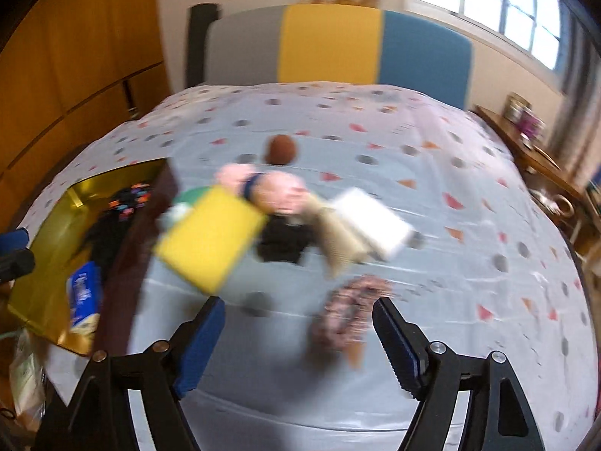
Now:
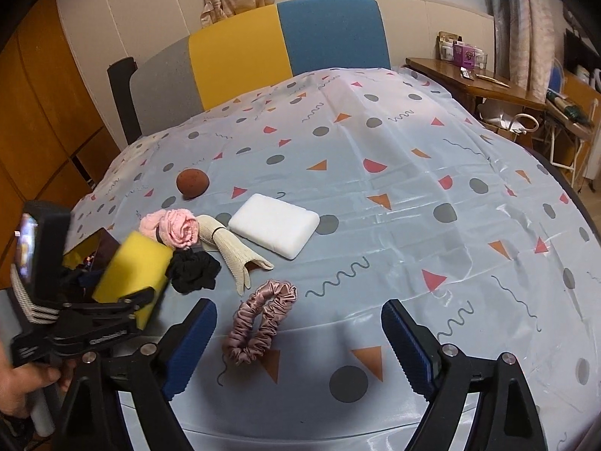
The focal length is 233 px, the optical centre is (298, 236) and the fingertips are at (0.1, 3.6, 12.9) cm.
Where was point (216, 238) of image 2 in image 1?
[323, 217]
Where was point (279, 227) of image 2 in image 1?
[382, 229]
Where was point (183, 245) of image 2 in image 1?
[282, 211]
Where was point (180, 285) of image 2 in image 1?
[266, 252]
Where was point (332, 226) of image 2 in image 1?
[417, 242]
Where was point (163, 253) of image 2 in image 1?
[254, 214]
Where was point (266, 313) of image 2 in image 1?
[364, 305]
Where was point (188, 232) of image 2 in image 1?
[292, 200]
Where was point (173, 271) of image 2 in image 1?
[261, 235]
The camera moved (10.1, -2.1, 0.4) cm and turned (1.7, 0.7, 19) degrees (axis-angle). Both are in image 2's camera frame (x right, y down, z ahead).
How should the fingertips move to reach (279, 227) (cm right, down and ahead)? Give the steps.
Match in image 1: (382, 229)
Lens distortion: small
Corrected for the turn = (382, 229) rotated by (-1.7, -0.7, -19) degrees = (373, 209)
Parallax in x = 373 - 279 = 94 px
Pixels from centre = 373 - 298 = 75 px
Depth = (focal length · move right - pixels from centre · move ahead) / parallax = (233 · 10.1 - 75 · 0.4) / 94 = (2353.3 - 30) / 94 = 2323.3 / 94 = 24.7 cm
Right of the camera = (x - centre x) · depth / focal length = (279 - 298) · 24.7 / 233 = -2.0 cm
Down from the camera = (y - centre y) · depth / focal length = (227 - 236) · 24.7 / 233 = -1.0 cm
Offset = (right, down, depth) - fingertips = (-2.0, -1.0, 24.7) - (0.1, 3.6, 12.9) = (-2.1, -4.6, 11.8) cm
Would the fingertips close on that exact spot? no
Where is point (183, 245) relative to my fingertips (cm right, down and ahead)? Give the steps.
Match in image 1: (282, 211)
Lens distortion: too large to triangulate
Depth by eye ≈ 23.1 cm
Right of the camera ≈ -12.6 cm
Down from the camera ≈ 1.0 cm
Offset = (right, down, depth) - fingertips = (-12.6, 1.0, 23.1) - (0.1, 3.6, 12.9) = (-12.7, -2.6, 10.2) cm
Would the fingertips close on that exact spot? no
